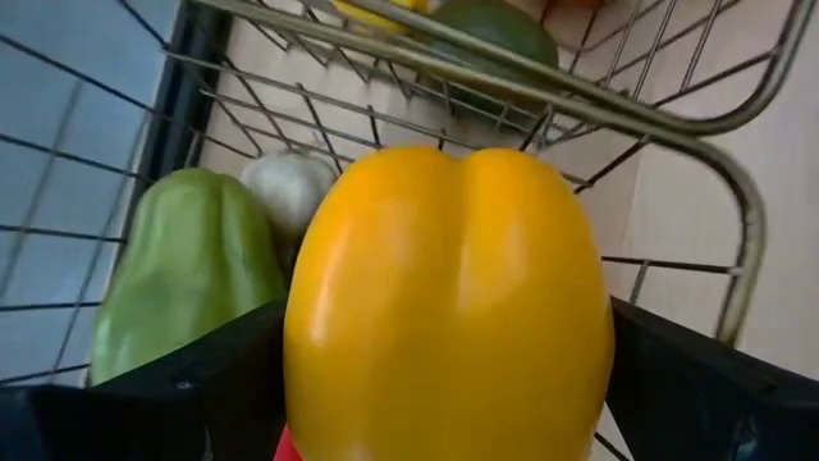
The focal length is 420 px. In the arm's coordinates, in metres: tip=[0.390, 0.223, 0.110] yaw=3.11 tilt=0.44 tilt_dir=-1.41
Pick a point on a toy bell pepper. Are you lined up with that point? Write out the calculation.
Toy bell pepper: at (451, 327)
Going straight down, the gripper lands at: (451, 307)
Offset right in the picture ≈ 0.000 m
Offset up in the picture ≈ -0.001 m
Picture right, in the arm's axes = (cos(yaw), sin(yaw)) = (cos(3.11), sin(3.11)) = (-1.000, 0.032)
Picture up, in the arm's axes = (-sin(yaw), cos(yaw)) = (-0.032, -1.000)
Move = offset right × picture right + offset up × picture up = 0.000 × (-1.000, 0.032) + (-0.001) × (-0.032, -1.000) = (0.000, 0.001) m
Target = tip + move = (0.390, 0.223) + (0.000, 0.001) = (0.390, 0.224) m
Distance to move = √(0.000² + 0.001²) = 0.001 m
Lined up (within 0.02 m)? 0.001 < 0.02, so yes
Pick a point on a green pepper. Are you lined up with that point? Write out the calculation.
Green pepper: at (197, 275)
Going straight down, the gripper lands at: (451, 307)
Offset right in the picture ≈ -0.090 m
Offset up in the picture ≈ 0.008 m
Picture right, in the arm's axes = (cos(yaw), sin(yaw)) = (cos(3.11), sin(3.11)) = (-1.000, 0.032)
Picture up, in the arm's axes = (-sin(yaw), cos(yaw)) = (-0.032, -1.000)
Move = offset right × picture right + offset up × picture up = -0.090 × (-1.000, 0.032) + 0.008 × (-0.032, -1.000) = (0.090, -0.011) m
Target = tip + move = (0.390, 0.223) + (0.090, -0.011) = (0.480, 0.212) m
Distance to move = √(0.090² + (-0.011)²) = 0.091 m
Lined up (within 0.02 m)? 0.091 ≥ 0.02, so no
